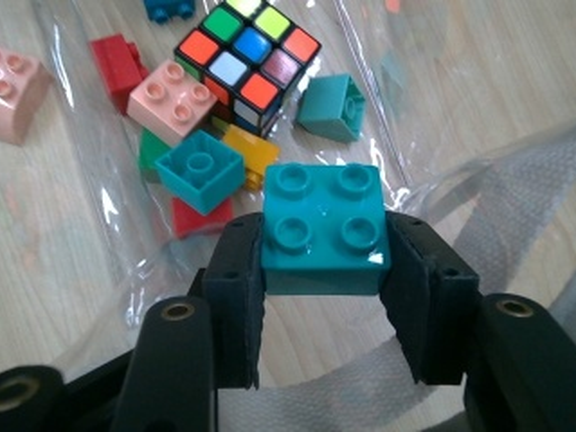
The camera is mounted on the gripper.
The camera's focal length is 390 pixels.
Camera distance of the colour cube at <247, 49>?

around 200 mm

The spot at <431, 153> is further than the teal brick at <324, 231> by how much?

around 192 mm

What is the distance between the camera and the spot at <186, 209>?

around 208 mm

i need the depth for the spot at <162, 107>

around 193 mm

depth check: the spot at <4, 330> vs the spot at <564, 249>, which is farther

the spot at <564, 249>

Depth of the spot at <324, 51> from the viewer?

around 273 mm

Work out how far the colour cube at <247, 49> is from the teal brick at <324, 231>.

around 147 mm

